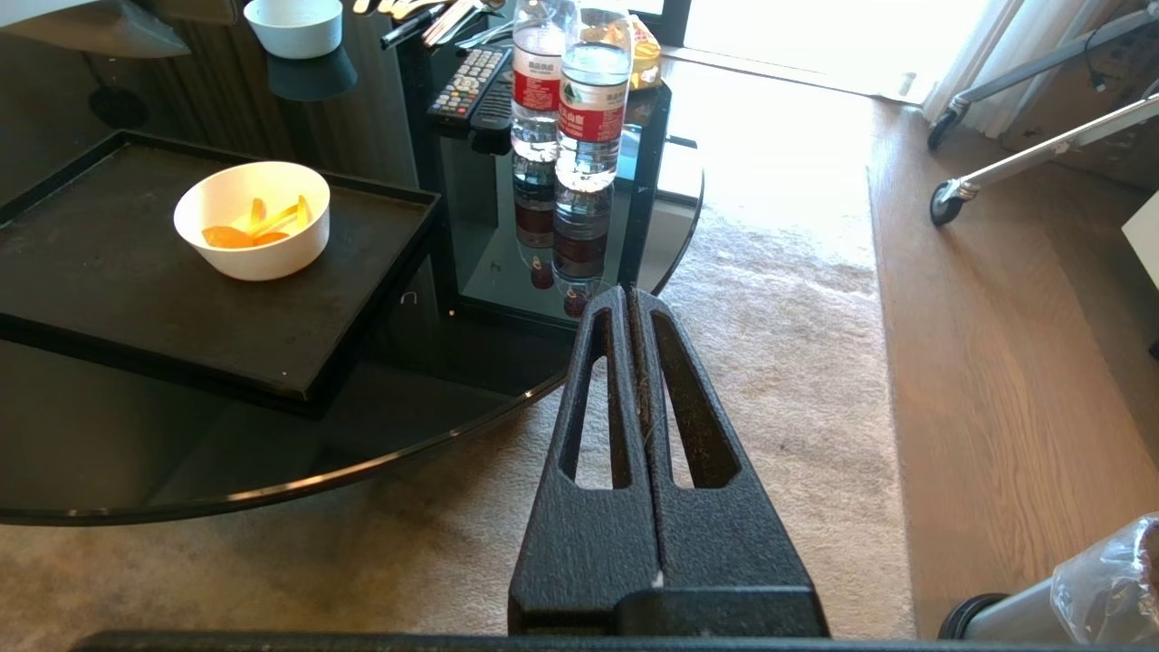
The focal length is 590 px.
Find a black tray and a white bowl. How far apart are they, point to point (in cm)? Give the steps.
Black tray: at (114, 297), depth ≈ 46.1 cm
White bowl: at (215, 202), depth ≈ 51.1 cm
Offset in the image plane ≈ 9.9 cm
Depth offset = 51.1 - 46.1 = 5.0 cm
Straight-line distance = √(offset in the image plane² + depth offset²) = √(9.9² + 5.0²) = 11.1 cm
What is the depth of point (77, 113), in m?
0.635
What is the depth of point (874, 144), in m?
1.588
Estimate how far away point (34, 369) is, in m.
0.416
